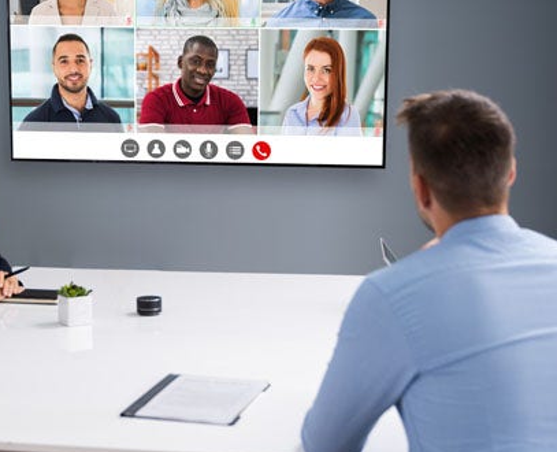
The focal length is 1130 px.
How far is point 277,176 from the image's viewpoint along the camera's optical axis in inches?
231

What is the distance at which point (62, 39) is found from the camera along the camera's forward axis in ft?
18.9

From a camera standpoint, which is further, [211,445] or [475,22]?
[475,22]

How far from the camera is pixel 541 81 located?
18.8ft

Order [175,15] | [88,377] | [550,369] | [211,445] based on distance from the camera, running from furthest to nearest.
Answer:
[175,15] > [88,377] > [211,445] > [550,369]

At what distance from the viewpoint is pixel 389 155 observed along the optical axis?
5.81 metres

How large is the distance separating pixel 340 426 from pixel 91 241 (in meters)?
4.19

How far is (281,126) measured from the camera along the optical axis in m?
5.75

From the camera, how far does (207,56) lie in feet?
18.8

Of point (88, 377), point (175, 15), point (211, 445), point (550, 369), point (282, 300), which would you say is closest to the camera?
point (550, 369)

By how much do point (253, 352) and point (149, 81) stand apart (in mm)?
3102

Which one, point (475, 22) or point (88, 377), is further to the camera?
point (475, 22)

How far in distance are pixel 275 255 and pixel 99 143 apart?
1095 mm

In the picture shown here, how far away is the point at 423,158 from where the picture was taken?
2.00 metres

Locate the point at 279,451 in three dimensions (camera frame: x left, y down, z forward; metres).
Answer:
(0.00, 0.43, 2.19)

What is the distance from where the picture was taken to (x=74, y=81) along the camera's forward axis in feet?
19.0

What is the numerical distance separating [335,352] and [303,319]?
1.32 meters

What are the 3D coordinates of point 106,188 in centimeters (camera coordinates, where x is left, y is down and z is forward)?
(92, -20, 600)

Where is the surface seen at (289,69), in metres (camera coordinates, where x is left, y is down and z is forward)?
(-0.05, -0.79, 5.71)

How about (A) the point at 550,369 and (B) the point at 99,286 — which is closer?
(A) the point at 550,369

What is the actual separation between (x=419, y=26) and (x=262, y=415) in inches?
146

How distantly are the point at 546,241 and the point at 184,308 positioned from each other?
159 centimetres

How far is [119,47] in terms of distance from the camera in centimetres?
575
